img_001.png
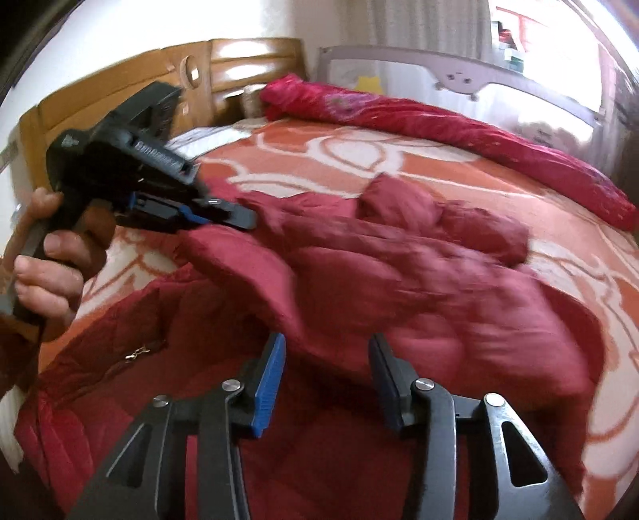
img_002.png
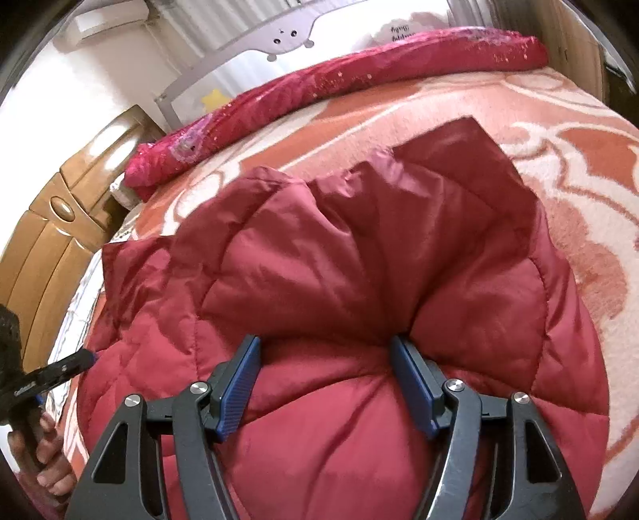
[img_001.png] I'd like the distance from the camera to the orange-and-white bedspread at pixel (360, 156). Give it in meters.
0.561 meters

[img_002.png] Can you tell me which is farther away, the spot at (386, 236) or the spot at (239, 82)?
The spot at (239, 82)

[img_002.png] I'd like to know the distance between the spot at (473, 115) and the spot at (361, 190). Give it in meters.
0.341 meters

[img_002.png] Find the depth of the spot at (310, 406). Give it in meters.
0.095 meters

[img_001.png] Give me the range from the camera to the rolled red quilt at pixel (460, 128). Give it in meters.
0.650 meters

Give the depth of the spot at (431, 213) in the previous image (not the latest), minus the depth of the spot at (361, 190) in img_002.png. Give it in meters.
0.171 meters

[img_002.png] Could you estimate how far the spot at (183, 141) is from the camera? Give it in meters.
0.740 meters

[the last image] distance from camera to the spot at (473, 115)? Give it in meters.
0.277 meters

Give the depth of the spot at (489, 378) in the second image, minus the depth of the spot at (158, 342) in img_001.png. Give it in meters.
-0.082 meters

